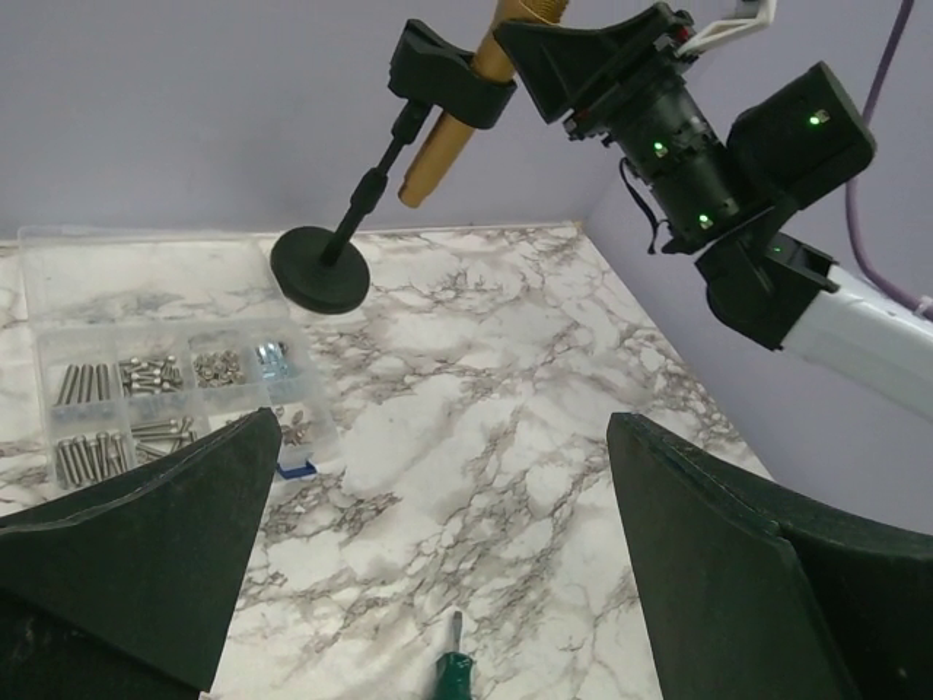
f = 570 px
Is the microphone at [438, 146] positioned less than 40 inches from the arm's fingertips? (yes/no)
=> yes
